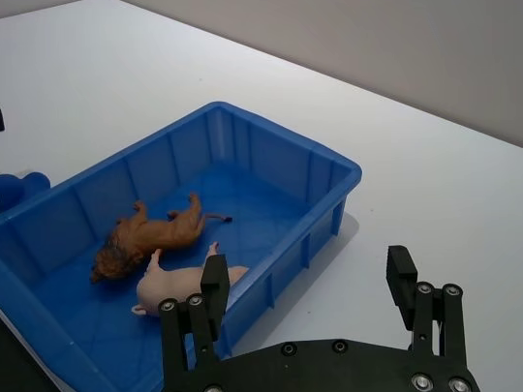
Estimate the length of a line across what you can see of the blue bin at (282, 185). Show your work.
True size: about 25.1 cm
Edge pixels: (22, 334), (349, 160)
Size in pixels = sqrt((349 - 22)^2 + (334 - 160)^2) = 370 px
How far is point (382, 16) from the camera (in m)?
0.516
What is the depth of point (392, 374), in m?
0.102
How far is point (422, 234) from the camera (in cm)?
36.5
